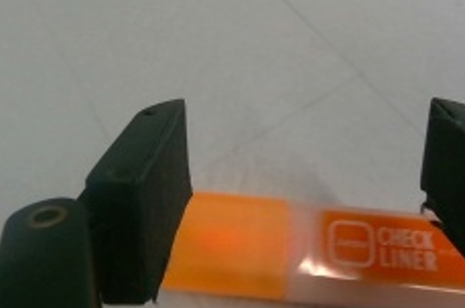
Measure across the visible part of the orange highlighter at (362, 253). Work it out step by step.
Real span ~ 2.6 cm
Edge pixels: (357, 306), (367, 210)
Span in pixels = sqrt((367 - 357)**2 + (306 - 210)**2) = 97 px
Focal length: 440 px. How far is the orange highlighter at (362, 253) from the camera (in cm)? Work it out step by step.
Depth = focal length * real span / span in pixels = 440 * 2.6 / 97 = 11.8 cm
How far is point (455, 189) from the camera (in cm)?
8.6
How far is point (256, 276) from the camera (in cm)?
11.6
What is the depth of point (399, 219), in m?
0.12
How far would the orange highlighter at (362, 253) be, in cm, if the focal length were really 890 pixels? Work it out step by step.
Depth = focal length * real span / span in pixels = 890 * 2.6 / 97 = 23.9 cm
